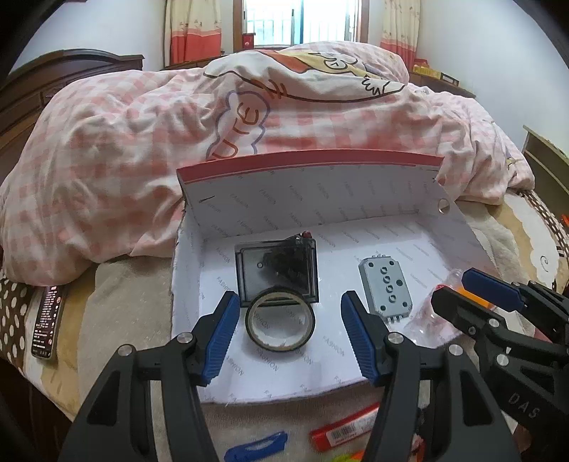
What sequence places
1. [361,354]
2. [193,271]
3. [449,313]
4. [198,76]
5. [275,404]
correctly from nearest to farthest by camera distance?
[361,354]
[449,313]
[275,404]
[193,271]
[198,76]

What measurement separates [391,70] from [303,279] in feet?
2.109

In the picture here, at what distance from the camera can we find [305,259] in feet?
0.548

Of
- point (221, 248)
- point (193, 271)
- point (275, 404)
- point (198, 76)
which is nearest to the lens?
point (275, 404)

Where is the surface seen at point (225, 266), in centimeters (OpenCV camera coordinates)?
(-6.1, 2.6, 20.3)

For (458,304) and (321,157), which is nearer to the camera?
(458,304)

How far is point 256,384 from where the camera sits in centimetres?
13.5

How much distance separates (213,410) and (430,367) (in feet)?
0.488

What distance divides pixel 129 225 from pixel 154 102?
14.4 centimetres

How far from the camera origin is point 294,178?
190 mm

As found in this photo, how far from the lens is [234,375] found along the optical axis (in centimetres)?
13.9

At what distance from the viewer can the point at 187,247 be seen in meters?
0.172

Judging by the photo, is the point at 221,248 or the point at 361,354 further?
the point at 221,248

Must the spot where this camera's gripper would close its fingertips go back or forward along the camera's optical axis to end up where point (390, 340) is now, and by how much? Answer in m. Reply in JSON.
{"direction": "back", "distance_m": 0.059}

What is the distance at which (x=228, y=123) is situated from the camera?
203 millimetres

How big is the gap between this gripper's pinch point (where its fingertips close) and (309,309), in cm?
2.6

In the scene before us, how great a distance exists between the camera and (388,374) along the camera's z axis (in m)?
0.061

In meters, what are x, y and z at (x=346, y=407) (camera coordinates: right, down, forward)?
(0.042, 0.126, 0.123)

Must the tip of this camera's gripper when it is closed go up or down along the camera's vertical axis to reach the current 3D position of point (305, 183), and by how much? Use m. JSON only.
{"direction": "up", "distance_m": 0.086}

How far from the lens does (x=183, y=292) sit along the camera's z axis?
0.146 metres

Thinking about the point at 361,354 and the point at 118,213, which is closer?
the point at 361,354

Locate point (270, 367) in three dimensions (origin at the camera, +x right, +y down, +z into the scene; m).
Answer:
(-0.014, 0.098, 0.145)

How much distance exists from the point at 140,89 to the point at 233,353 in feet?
1.133

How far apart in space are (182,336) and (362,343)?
0.075 metres

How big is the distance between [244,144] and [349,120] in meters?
0.122

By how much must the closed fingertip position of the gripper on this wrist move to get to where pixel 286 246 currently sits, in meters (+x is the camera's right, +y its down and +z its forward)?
(-0.002, -0.029, 0.036)

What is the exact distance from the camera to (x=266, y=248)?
16.5 centimetres
